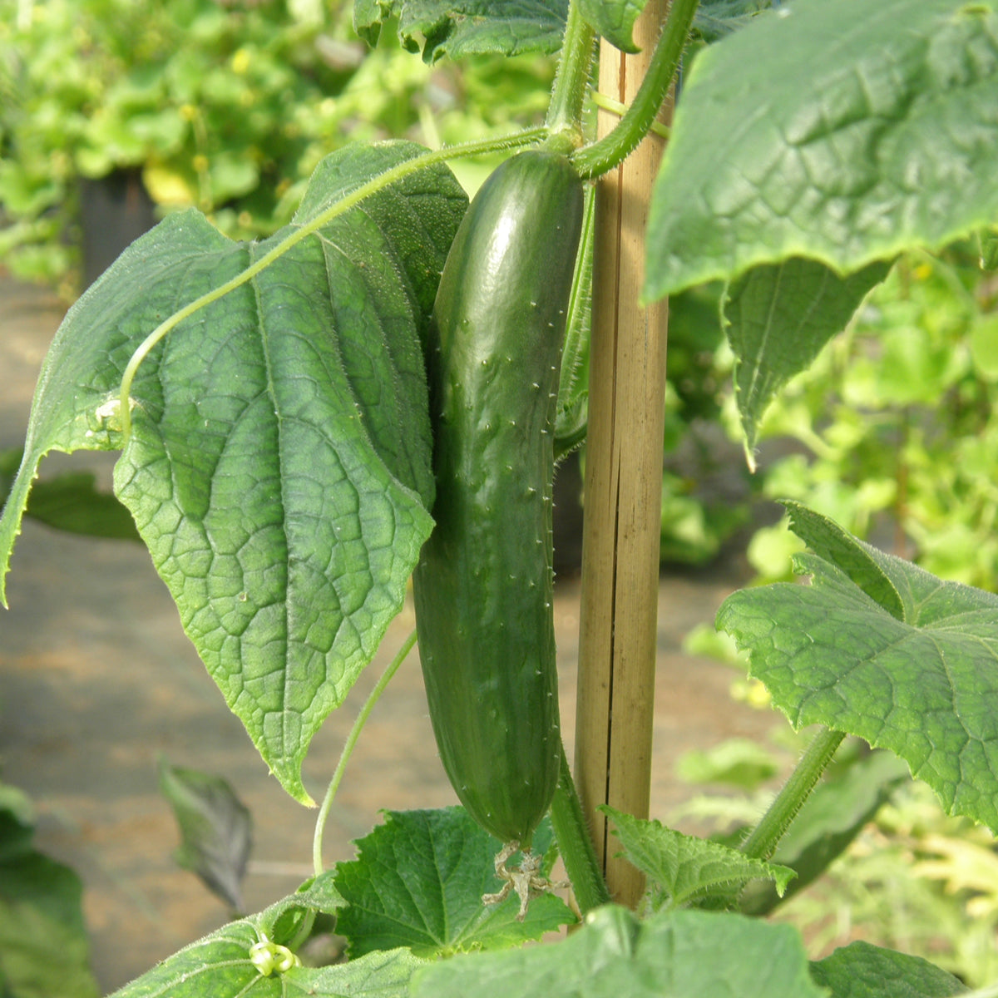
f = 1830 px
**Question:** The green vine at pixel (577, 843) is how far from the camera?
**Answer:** About 50.4 cm from the camera.

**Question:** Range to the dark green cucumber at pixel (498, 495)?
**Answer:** I'd say 45.3 cm.

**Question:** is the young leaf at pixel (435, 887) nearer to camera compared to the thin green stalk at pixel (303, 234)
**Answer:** no

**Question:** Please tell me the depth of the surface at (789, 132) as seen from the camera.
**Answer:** The camera is 34.1 cm from the surface at (789, 132).

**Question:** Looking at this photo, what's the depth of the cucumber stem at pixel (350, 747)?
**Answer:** The cucumber stem at pixel (350, 747) sits about 50.8 cm away.

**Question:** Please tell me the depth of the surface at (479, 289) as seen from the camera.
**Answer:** Maybe 44.9 cm.

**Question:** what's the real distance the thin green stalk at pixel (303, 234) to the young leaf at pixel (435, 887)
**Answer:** About 19.9 cm apart.

